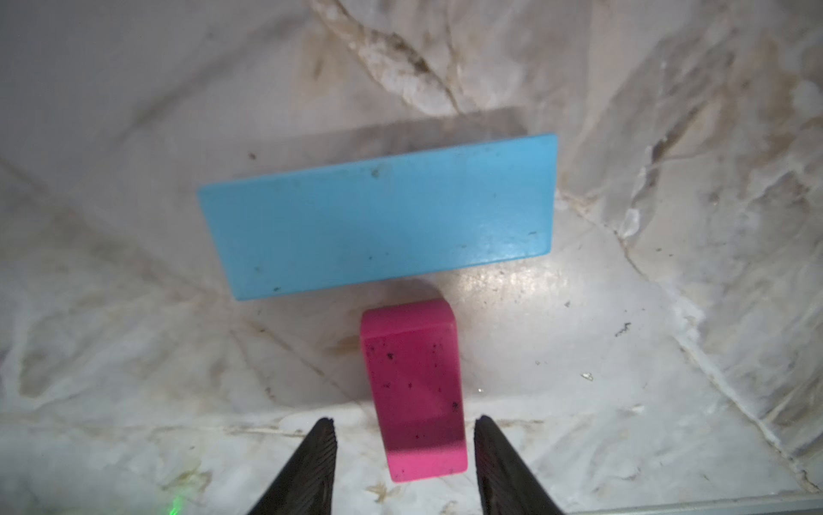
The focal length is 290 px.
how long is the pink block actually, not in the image about 0.06 m
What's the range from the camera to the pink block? about 0.09 m
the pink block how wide about 0.03 m
